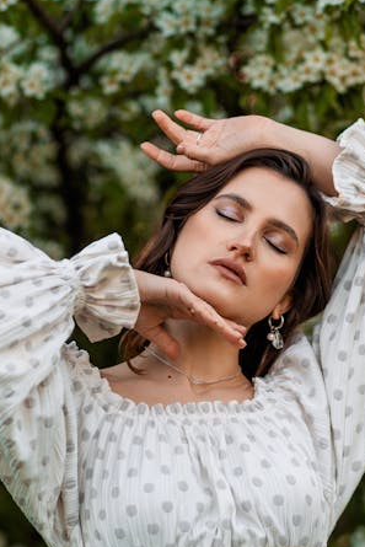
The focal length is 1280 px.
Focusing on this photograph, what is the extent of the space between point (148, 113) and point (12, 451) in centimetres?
215

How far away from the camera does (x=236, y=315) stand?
99.1 inches

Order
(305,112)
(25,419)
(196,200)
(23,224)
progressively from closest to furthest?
(25,419)
(196,200)
(305,112)
(23,224)

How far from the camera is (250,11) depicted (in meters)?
3.70

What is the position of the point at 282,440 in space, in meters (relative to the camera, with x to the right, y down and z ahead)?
(0.19, 0.32, 2.45)

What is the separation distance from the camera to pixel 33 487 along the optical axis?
2308mm

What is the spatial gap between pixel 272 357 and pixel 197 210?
388mm

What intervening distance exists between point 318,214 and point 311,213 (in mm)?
28

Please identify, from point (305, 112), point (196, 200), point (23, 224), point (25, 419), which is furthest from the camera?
point (23, 224)

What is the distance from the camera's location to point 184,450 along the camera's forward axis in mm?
2378

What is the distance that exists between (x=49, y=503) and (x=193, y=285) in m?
0.50

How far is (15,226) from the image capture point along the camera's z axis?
13.6 feet

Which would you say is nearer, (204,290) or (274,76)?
(204,290)

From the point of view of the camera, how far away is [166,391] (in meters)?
2.53

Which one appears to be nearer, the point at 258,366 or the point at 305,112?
the point at 258,366

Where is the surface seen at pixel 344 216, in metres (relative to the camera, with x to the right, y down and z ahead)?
(0.34, -0.12, 2.71)

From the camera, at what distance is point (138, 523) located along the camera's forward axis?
228 cm

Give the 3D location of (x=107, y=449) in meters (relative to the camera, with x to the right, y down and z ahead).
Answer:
(-0.14, 0.33, 2.39)

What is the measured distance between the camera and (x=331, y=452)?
8.34 ft

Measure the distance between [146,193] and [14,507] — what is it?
1822mm

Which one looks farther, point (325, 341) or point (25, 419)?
point (325, 341)

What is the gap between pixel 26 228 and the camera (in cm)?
425

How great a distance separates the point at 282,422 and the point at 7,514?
349cm
